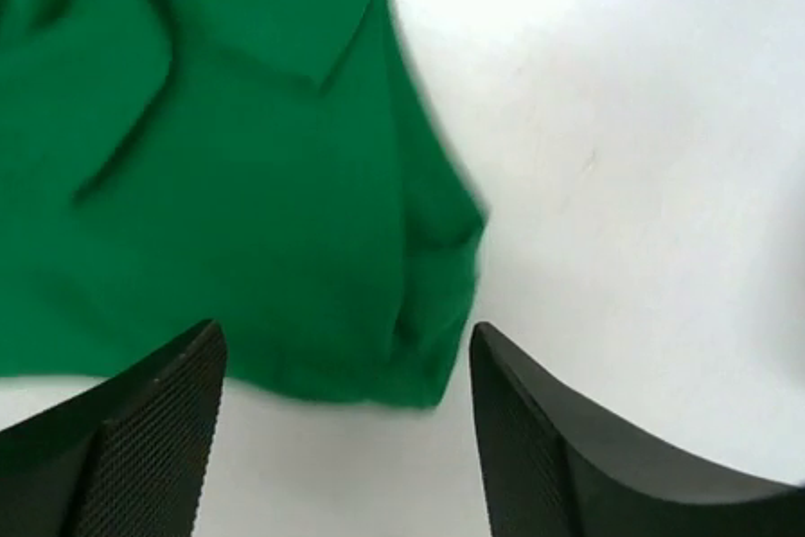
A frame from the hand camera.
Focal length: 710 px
Relative to the camera, the green cloth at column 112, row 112 sits at a depth of 25.2 centimeters.
From the hand's current position, the green cloth is to the left.
